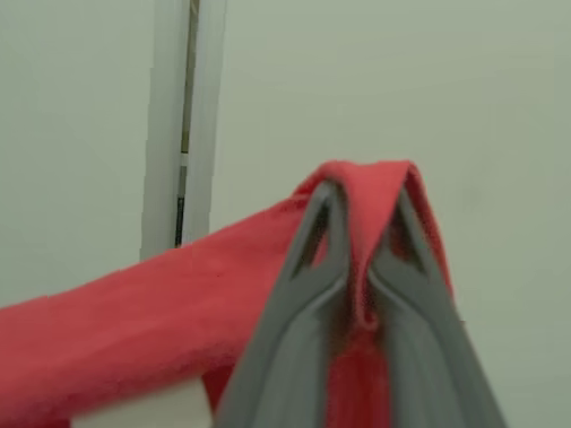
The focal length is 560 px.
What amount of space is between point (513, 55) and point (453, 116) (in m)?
0.105

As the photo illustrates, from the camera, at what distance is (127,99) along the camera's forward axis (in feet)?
2.249

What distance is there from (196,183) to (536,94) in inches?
16.89

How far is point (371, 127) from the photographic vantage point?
26.19 inches

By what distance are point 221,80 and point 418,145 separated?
25.4 cm

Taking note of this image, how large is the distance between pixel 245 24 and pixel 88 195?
0.285 m

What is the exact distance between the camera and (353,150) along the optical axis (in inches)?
26.22

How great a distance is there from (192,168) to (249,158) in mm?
70

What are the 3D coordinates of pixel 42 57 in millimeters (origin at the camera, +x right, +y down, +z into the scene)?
(-297, -194, 691)

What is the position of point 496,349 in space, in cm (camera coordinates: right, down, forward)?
(25.4, 16.2, 67.1)

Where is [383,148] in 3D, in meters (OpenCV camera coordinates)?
(0.120, -0.080, 0.662)

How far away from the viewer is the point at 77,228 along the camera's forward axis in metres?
0.713

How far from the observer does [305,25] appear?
66.1 cm

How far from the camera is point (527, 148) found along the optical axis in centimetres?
64.8

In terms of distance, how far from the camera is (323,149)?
67.1 centimetres

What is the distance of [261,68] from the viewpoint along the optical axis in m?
0.672

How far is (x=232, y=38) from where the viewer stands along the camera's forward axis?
0.672m

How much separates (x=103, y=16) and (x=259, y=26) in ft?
0.625
